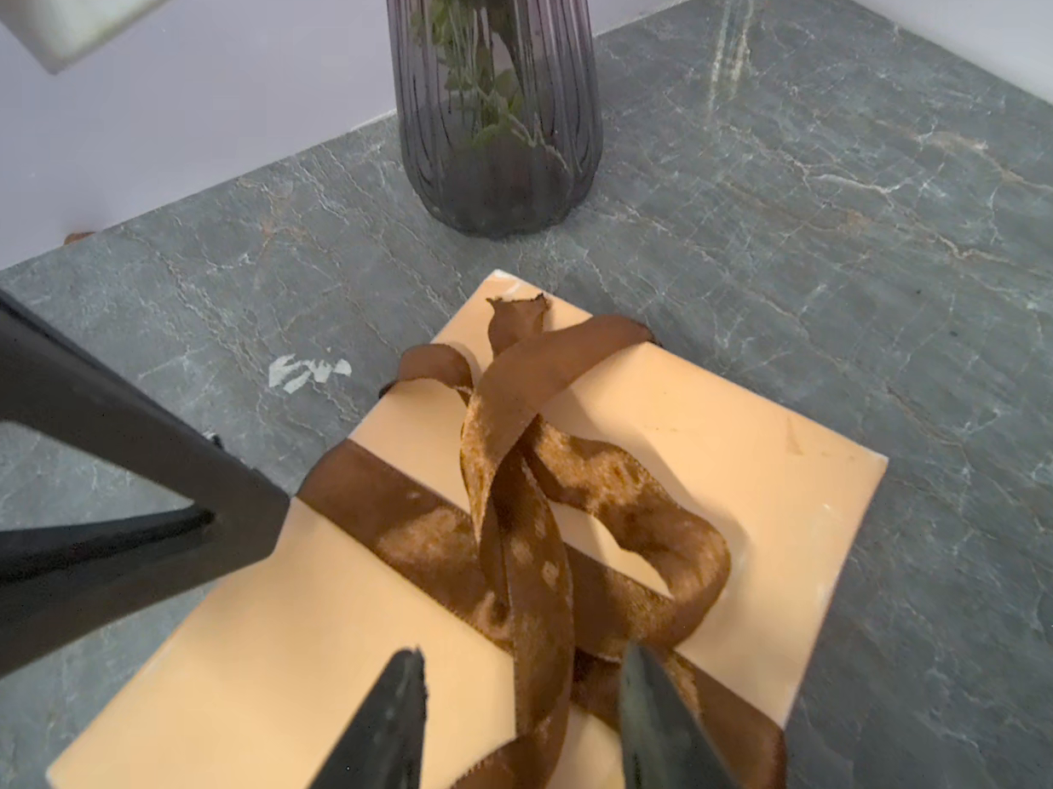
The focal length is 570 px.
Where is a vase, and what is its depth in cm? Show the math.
Location: (491, 84)
Opposite edges: (392, 56), (590, 36)
Span in the image = √((590 - 392)² + (56 - 36)²) = 199 px
True span ≈ 8.5 cm
Depth = focal length · true span / span in the image = 570 · 8.5 / 199 = 24.3 cm
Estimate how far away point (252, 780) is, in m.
0.120
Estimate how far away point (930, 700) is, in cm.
17.2
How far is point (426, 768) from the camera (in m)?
0.117
